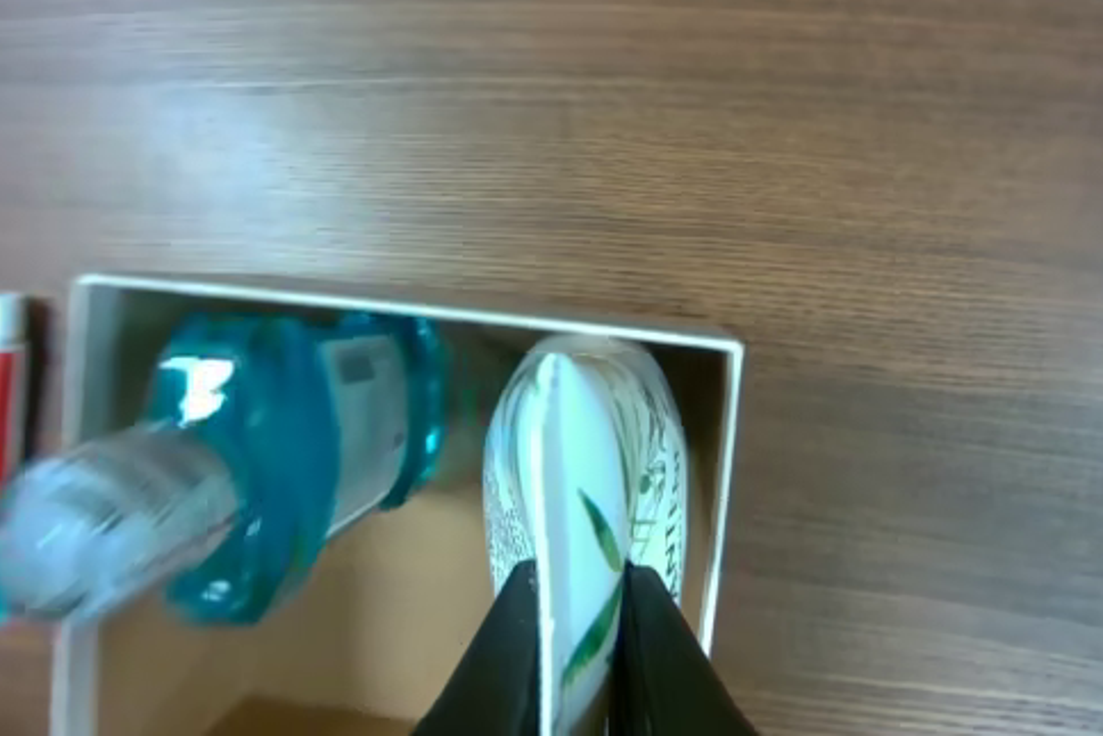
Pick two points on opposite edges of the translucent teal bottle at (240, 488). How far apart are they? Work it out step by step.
Physical size ≈ 6.1 cm
Opposite edges: (153, 381), (306, 570)
Apparent size = √((306 − 153)² + (570 − 381)²) = 243 px
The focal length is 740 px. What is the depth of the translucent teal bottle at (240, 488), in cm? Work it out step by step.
Distance = focal length × physical size ÷ apparent size = 740 × 6.1 ÷ 243 = 18.6 cm
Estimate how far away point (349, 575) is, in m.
0.309
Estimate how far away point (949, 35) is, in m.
0.279
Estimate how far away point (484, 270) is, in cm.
29.9
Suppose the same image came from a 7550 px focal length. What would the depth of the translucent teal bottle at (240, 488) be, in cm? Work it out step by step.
Distance = focal length × physical size ÷ apparent size = 7550 × 6.1 ÷ 243 = 189.5 cm
